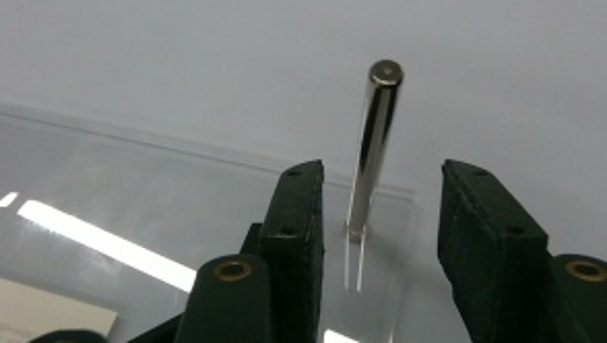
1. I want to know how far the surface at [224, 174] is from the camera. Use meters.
0.14 meters
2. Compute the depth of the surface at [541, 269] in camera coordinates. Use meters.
0.07 meters
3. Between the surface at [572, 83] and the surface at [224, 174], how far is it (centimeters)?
13 centimeters
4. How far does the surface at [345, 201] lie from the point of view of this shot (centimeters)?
14 centimeters
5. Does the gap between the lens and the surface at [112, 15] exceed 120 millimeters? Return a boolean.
true
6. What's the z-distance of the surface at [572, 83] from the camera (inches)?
6 inches
